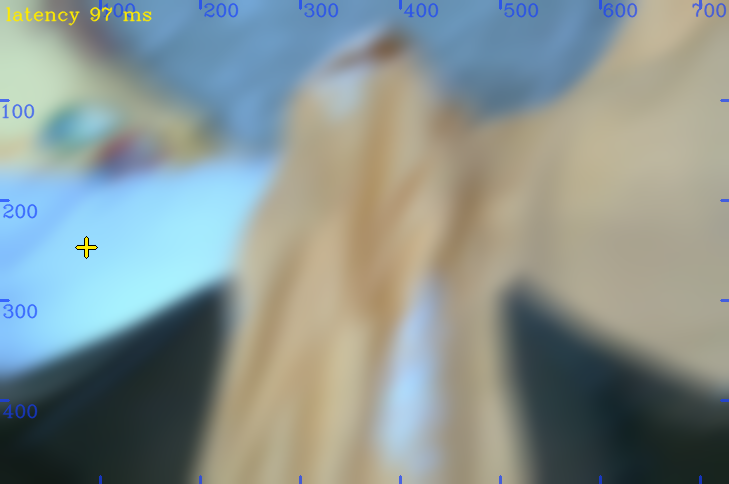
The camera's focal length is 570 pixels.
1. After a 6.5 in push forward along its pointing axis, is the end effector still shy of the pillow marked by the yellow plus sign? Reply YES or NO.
NO
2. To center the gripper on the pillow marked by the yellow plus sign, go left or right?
Left, I think.
